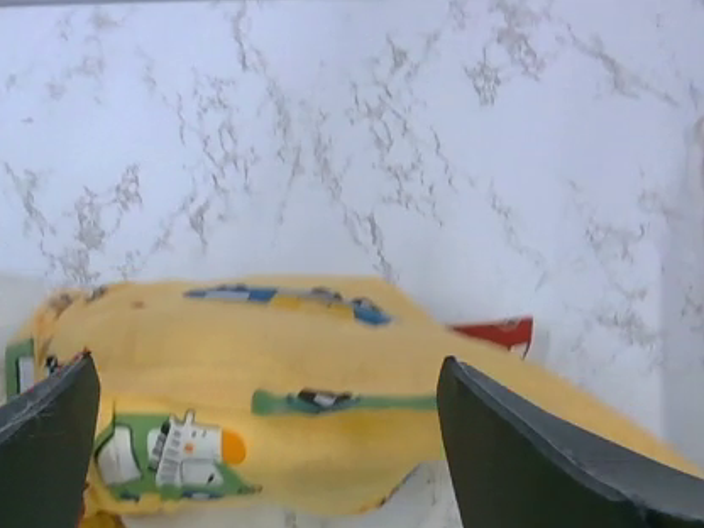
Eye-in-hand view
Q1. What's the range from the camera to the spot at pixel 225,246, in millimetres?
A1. 535 millimetres

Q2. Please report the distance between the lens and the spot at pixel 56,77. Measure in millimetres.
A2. 671 millimetres

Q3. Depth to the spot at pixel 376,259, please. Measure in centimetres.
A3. 51.2 centimetres

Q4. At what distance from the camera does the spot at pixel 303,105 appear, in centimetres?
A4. 60.1 centimetres

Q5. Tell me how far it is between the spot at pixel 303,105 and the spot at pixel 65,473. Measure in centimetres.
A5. 51.5 centimetres

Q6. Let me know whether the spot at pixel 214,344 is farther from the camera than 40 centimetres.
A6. no

